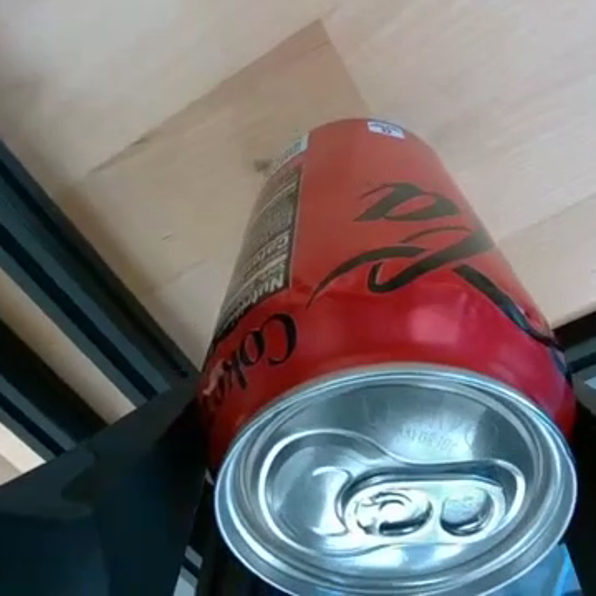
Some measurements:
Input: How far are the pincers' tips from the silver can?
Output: 4 cm
